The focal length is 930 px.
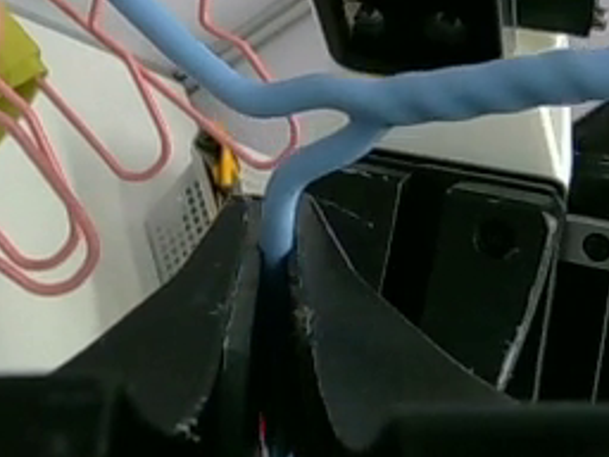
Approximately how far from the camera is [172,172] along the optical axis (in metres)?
1.047

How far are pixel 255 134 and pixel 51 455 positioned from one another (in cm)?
115.2

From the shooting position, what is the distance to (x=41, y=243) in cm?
80.6

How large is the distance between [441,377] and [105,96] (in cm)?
96.8

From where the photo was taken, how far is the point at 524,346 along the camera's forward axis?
18.5 cm

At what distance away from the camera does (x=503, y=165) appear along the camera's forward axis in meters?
0.192

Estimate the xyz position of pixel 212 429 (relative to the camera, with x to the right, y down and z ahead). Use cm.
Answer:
(-0.7, 1.5, 7.2)

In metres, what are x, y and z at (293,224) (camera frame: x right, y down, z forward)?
(-0.002, -0.001, 0.129)

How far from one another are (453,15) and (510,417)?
0.164 m

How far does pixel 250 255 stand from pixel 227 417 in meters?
0.041

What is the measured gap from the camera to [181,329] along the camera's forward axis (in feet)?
0.307

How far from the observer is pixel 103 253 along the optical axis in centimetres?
87.3

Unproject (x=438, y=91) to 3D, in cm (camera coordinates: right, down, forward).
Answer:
(1.5, -1.6, 10.6)

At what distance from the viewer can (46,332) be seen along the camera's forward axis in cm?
76.2

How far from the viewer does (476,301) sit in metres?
0.183

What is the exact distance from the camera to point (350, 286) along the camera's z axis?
10.6 centimetres
